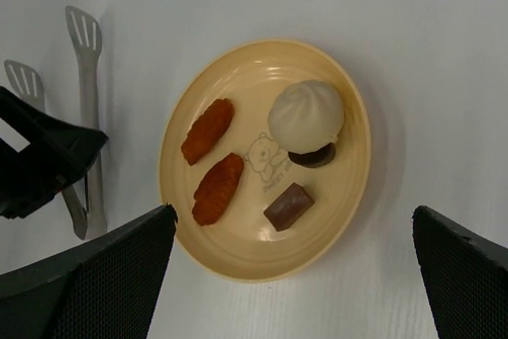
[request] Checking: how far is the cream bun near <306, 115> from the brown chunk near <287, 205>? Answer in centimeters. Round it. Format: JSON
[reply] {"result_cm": 7}
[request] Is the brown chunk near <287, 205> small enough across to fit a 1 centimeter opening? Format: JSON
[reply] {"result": false}
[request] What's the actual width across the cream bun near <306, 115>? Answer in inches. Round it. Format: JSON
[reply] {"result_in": 2}
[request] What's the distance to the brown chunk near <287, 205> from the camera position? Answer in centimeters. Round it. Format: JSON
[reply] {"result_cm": 30}
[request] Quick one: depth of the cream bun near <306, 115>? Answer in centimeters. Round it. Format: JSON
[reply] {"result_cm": 28}
